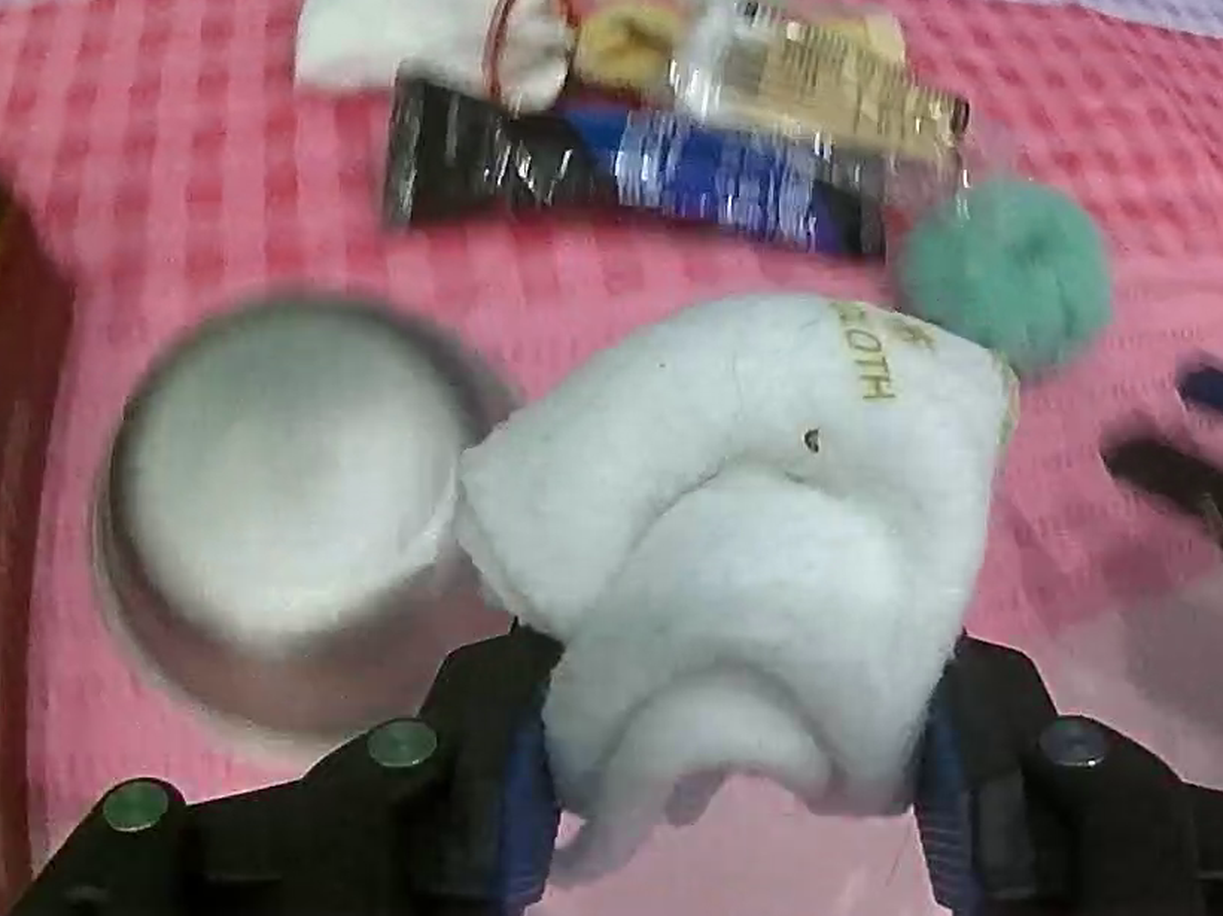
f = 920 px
Input: The round steel bowl seen at (x=279, y=563) is fixed in place; which horizontal direction should the pale fluffy white cloth seen at (x=742, y=517) be shifted to reach it? Format: JSON
Output: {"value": "left"}
Input: Okay, so there's the round steel bowl seen at (x=279, y=563). Is the pale fluffy white cloth seen at (x=742, y=517) closer to the camera than that, or farther? Format: JSON
Output: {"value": "closer"}
